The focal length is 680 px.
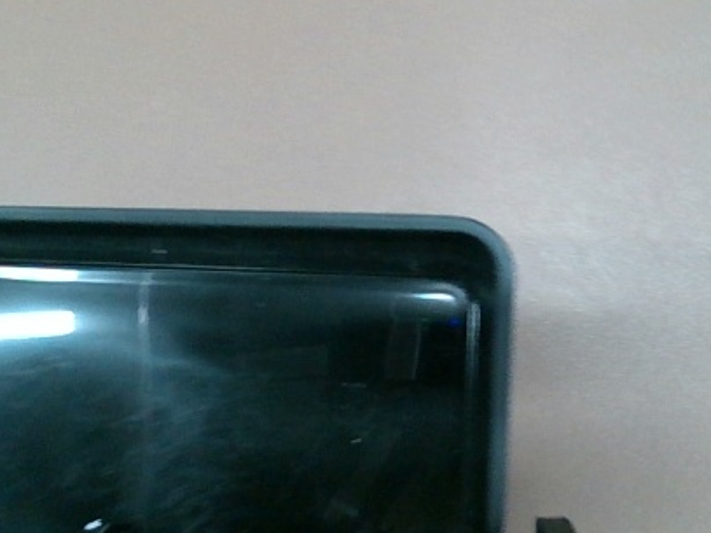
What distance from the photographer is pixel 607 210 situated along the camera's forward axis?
0.811 ft

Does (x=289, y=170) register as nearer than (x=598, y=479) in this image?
No

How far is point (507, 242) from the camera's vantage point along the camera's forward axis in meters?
0.253

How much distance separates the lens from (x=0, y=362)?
0.273 metres

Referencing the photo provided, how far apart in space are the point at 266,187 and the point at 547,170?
109mm

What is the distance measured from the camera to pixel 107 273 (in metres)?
0.270

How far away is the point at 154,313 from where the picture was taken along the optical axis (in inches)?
10.47

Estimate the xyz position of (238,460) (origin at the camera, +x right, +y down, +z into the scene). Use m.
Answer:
(-0.044, 0.074, 0.256)

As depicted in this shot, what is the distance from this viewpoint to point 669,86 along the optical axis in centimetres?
24.7

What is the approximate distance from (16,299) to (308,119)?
0.450 ft

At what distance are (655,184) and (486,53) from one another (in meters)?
0.081

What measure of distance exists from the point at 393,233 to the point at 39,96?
195 mm

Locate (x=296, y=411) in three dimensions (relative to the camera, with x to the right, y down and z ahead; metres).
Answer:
(-0.022, 0.055, 0.254)

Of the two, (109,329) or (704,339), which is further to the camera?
(109,329)

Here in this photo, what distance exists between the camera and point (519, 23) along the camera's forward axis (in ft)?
0.846

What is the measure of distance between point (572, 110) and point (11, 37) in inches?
9.33

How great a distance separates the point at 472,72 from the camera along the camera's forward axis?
0.260 m

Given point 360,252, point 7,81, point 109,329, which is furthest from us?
point 7,81

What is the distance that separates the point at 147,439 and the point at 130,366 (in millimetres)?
29

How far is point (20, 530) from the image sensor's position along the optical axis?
0.265 meters

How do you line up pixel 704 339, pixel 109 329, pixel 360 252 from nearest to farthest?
pixel 360 252
pixel 704 339
pixel 109 329

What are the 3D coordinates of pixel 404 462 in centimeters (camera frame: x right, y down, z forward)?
(1.8, 7.2, 24.7)

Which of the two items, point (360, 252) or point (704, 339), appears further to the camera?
point (704, 339)
